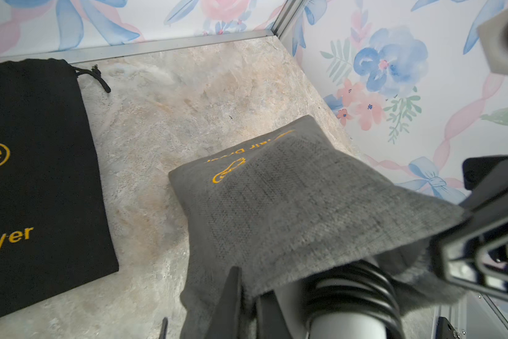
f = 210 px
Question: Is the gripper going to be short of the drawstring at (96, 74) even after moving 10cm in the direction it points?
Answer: yes

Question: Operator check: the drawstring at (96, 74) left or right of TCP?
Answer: left

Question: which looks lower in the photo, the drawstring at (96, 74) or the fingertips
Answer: the fingertips

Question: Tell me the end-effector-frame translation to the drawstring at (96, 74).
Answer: 21.2cm to the left, 5.4cm up and 24.6cm forward

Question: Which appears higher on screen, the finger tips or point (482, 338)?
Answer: the finger tips

